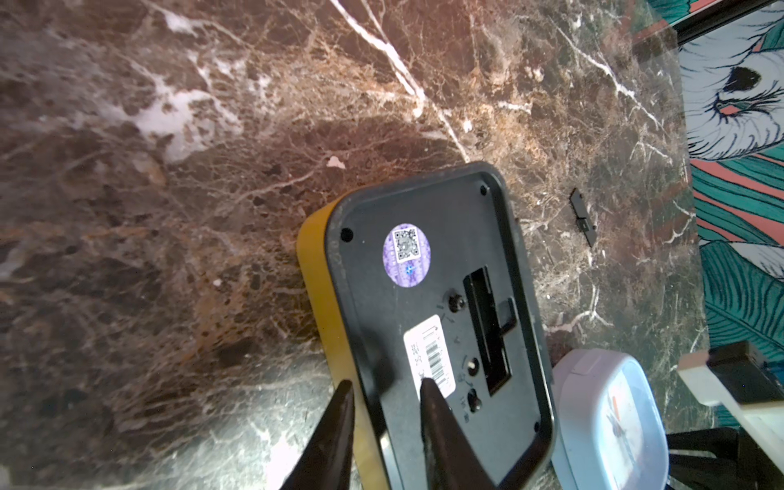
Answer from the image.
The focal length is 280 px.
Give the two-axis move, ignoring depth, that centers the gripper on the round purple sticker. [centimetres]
Slide 0.9 centimetres right and 3.6 centimetres up.
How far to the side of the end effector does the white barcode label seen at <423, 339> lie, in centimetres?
1.5 centimetres right, more or less.
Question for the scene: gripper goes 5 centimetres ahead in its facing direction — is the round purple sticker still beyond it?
no
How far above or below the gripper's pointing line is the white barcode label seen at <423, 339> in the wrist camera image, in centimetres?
It's 0.4 centimetres up.
